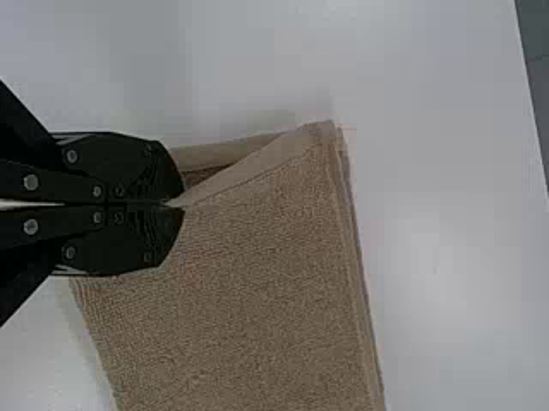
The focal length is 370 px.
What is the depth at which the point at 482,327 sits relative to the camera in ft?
1.014

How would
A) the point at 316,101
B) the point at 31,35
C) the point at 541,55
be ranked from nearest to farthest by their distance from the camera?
the point at 31,35 → the point at 316,101 → the point at 541,55

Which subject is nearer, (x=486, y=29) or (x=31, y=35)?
(x=31, y=35)

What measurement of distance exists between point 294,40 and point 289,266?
0.144m

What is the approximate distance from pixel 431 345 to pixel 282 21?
0.271 metres

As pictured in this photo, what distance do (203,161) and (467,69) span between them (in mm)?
210

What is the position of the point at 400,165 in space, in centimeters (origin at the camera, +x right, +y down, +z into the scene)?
(9.3, -3.0, 26.7)

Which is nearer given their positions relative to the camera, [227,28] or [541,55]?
[227,28]

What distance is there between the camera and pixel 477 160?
0.285 metres

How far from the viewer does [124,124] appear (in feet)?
0.716

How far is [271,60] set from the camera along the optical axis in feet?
0.765

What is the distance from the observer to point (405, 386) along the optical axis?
0.294 metres

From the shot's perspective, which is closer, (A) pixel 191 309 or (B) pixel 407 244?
(A) pixel 191 309

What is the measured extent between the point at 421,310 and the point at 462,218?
8.2 centimetres

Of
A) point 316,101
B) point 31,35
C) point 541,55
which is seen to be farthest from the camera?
point 541,55

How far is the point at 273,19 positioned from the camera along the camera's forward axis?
0.755ft

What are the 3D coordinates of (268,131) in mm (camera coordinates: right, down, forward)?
(-3, -48, 239)

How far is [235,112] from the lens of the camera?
9.16 inches

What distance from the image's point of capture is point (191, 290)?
0.227 meters

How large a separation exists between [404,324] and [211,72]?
0.760 feet

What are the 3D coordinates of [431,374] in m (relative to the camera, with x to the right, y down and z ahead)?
(0.132, 0.142, 0.300)

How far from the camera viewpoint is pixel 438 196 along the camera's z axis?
27.9cm

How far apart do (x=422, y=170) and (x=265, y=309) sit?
0.154m
